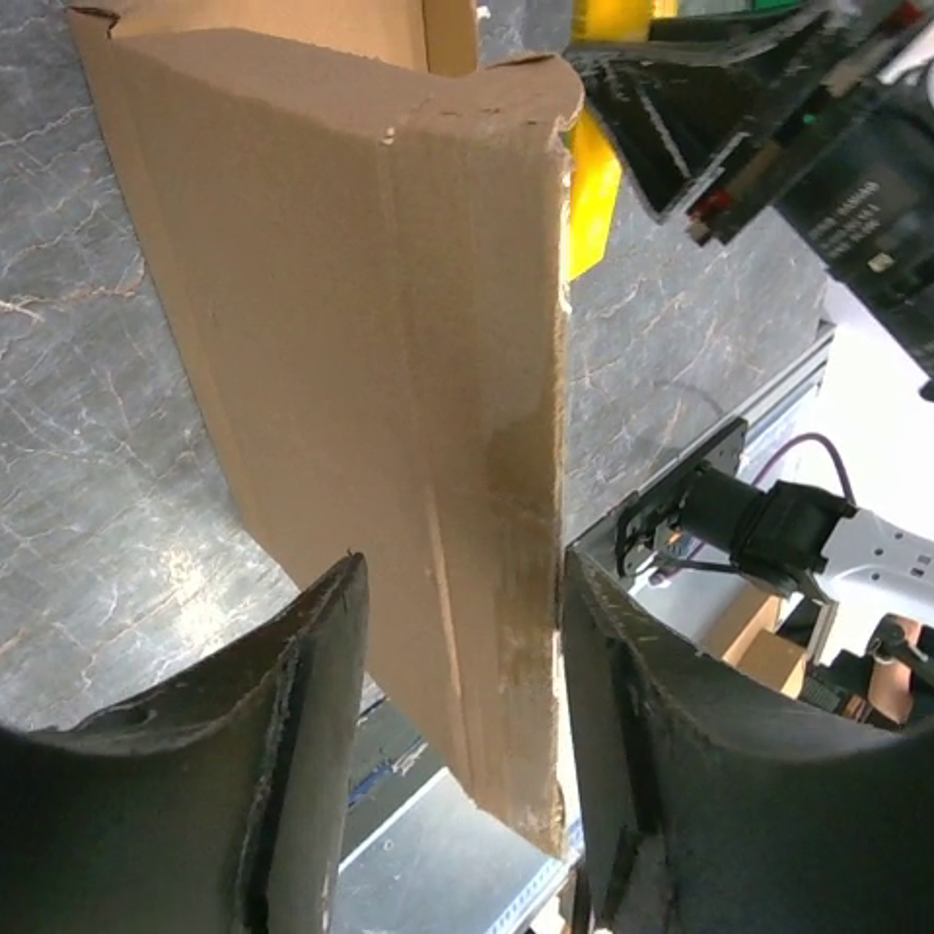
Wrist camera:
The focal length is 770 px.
**Sideways distance, fingertips to the box at [347, 209]?**
Approximately 2.1 cm to the left.

**Distance from the jaw tips to the box at [347, 209] along the approach axis?**
That'd be 4.7 cm.

